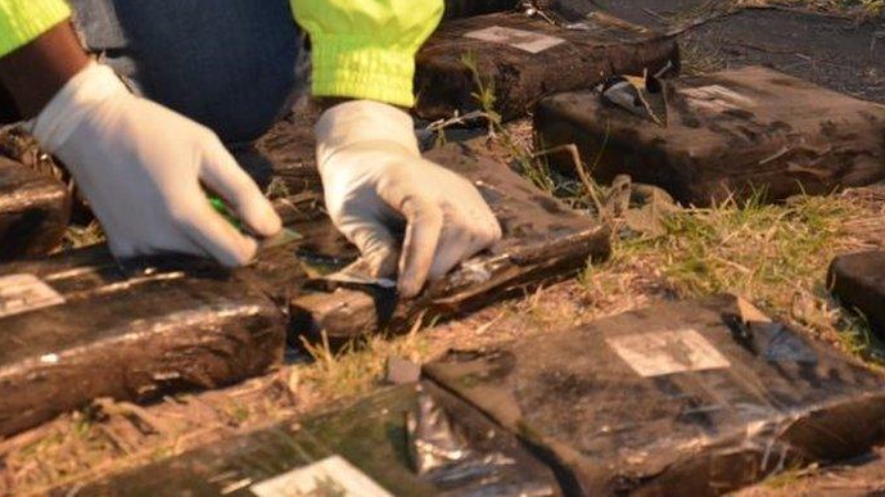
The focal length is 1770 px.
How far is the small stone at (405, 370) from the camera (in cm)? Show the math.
Endpoints: (384, 370), (421, 370)
Real size ≈ 5.0 cm
Apparent size = 421 - 384 = 37 px
Depth = focal length × real size / apparent size = 1770 × 5.0 / 37 = 239.2 cm
